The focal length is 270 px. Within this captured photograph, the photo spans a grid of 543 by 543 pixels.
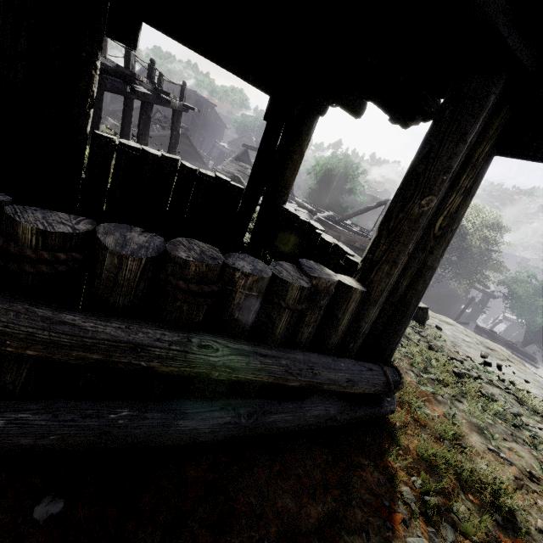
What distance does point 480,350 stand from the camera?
233 inches

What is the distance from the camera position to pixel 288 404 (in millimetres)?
1836

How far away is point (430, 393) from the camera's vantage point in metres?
3.25

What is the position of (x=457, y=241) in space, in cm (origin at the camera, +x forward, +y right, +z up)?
(2653, 1820, 294)

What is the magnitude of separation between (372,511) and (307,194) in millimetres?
34446

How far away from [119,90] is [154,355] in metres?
9.86

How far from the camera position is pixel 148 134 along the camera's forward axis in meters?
10.5

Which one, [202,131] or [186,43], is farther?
[202,131]

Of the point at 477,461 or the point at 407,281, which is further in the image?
the point at 477,461

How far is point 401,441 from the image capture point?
2271mm

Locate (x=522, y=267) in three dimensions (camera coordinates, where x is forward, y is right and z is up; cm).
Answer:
(2516, 2323, 35)

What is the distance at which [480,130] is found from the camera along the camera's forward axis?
5.57 feet

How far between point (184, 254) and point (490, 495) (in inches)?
117

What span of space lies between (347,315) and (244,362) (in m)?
0.81

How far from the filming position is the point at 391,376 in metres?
2.21

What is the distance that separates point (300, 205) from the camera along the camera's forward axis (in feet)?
71.5

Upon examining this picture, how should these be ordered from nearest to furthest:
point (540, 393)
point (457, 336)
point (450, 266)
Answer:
point (540, 393)
point (457, 336)
point (450, 266)

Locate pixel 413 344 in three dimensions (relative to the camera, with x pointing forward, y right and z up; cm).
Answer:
(402, 210, -109)

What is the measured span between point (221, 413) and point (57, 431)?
77 cm

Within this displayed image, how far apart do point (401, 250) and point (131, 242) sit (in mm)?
1705

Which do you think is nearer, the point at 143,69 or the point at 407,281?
the point at 407,281

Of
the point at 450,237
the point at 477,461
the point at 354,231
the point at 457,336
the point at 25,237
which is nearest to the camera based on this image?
the point at 25,237

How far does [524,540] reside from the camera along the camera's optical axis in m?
1.88
